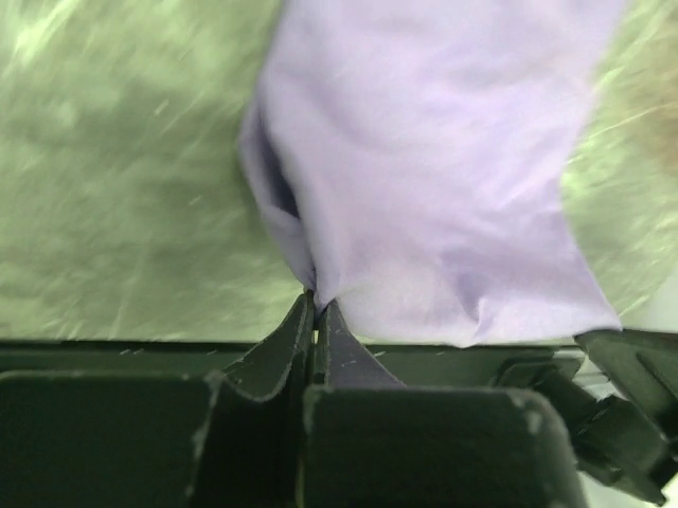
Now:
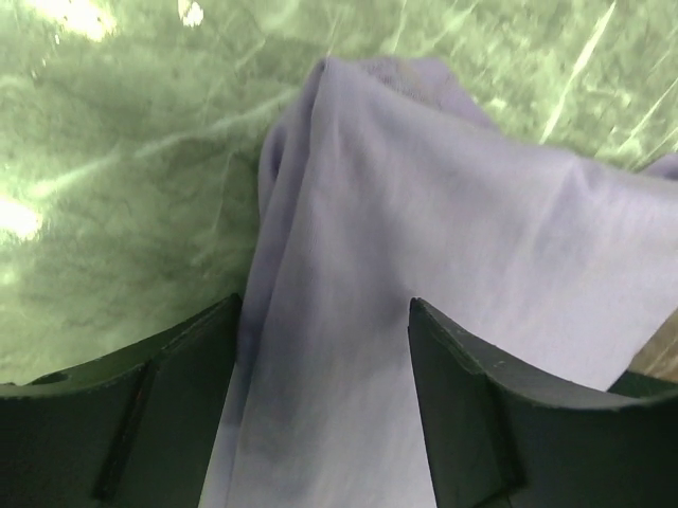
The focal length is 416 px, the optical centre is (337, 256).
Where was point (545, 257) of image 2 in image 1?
out of view
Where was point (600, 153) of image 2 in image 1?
out of view
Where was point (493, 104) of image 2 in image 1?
out of view
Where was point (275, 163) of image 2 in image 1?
moved
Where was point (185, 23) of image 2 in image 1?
out of view
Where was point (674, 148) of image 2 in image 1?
out of view
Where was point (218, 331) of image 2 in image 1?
on the gripper
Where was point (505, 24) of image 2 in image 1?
out of view
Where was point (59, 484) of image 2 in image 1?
on the gripper
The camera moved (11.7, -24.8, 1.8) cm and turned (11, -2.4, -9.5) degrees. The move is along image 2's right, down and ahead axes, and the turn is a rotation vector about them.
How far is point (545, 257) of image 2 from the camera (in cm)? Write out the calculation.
In image 1: out of view, so can't triangulate
Depth by eye ≈ 19.3 cm
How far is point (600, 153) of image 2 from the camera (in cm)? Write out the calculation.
In image 1: out of view, so can't triangulate
Depth by eye ≈ 20.4 cm
